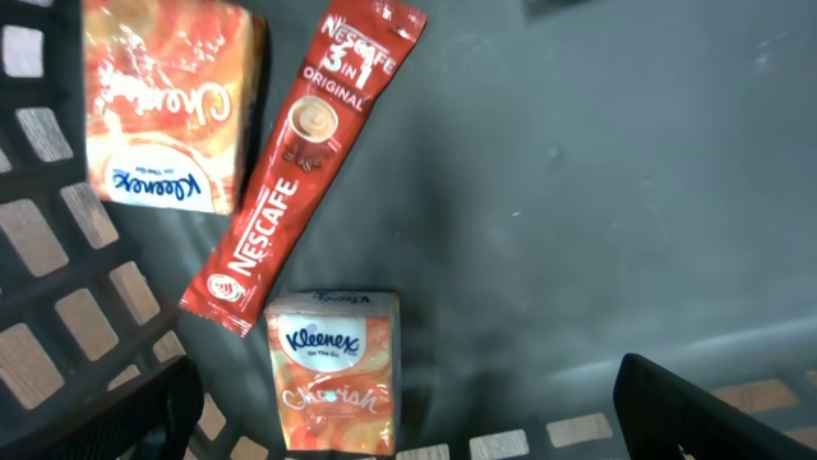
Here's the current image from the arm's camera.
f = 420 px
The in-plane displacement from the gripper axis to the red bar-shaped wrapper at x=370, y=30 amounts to 13 mm left and 72 mm up.
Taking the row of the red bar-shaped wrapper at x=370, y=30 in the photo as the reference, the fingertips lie below it.
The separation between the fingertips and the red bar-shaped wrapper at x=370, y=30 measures 120 mm.
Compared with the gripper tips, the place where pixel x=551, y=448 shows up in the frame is lower.
